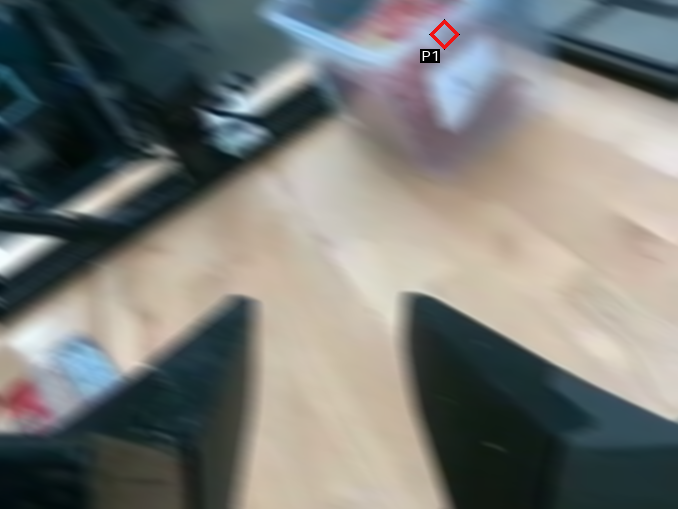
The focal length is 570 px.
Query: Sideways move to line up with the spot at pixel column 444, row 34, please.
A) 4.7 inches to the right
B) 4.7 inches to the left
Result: A)
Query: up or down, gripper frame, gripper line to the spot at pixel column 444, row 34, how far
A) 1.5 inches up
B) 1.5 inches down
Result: A)
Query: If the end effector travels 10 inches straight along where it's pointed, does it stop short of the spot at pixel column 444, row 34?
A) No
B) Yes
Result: B)
